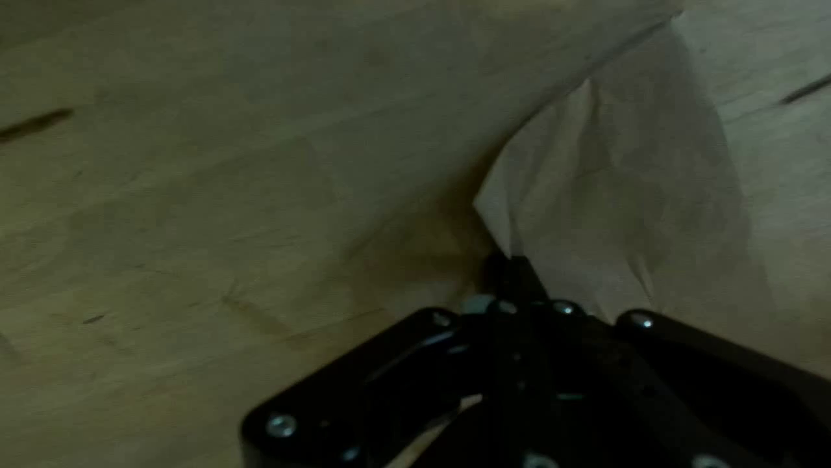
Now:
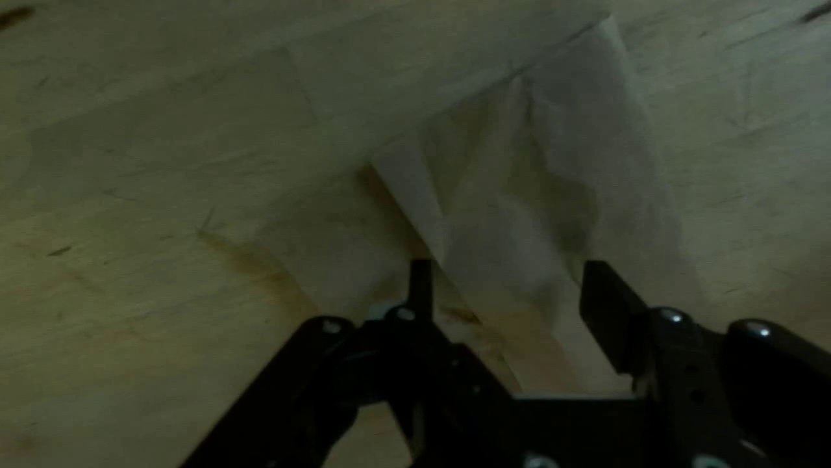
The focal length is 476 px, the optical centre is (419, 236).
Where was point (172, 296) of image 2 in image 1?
[199, 355]
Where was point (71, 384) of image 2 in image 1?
[103, 436]
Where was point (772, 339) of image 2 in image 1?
on the gripper
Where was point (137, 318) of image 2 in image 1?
[166, 376]
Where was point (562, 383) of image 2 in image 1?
hidden
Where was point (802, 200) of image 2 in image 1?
[798, 255]
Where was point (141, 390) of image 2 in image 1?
[169, 440]
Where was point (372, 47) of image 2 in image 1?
[387, 133]
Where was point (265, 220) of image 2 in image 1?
[287, 286]
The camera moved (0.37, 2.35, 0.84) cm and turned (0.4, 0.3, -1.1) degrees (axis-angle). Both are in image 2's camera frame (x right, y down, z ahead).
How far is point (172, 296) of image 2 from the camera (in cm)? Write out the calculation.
In image 1: (199, 355)
Lens distortion: small
Corrected for the turn = (199, 355) rotated by (-0.4, -0.3, 1.1) degrees = (193, 355)
Disparity in y = 355 - 296 = 59 px
Pixels from centre = 355 - 236 = 119 px
Depth = (focal length * move down - pixels from centre * move ahead) / disparity = (476 * 2.35 - 119 * 0.84) / 59 = (1118.6 - 99.96) / 59 = 1018.64 / 59 = 17.3 cm
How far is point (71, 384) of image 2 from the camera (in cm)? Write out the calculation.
In image 1: (103, 436)
Lens distortion: small
Corrected for the turn = (103, 436) rotated by (-0.4, -0.3, 1.1) degrees = (95, 434)
Disparity in y = 434 - 384 = 50 px
Pixels from centre = 434 - 236 = 198 px
Depth = (focal length * move down - pixels from centre * move ahead) / disparity = (476 * 2.35 - 198 * 0.84) / 50 = (1118.6 - 166.32) / 50 = 952.28 / 50 = 19.0 cm
